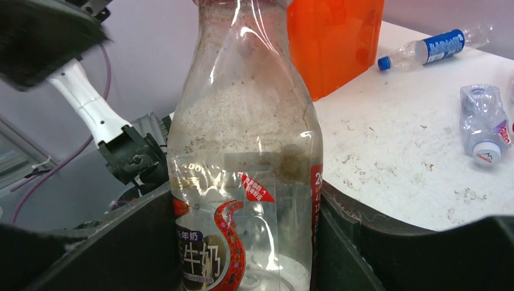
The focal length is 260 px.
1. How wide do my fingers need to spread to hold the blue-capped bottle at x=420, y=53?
5 cm
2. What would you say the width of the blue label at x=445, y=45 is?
5 cm
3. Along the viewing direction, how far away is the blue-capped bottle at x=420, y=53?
59 cm
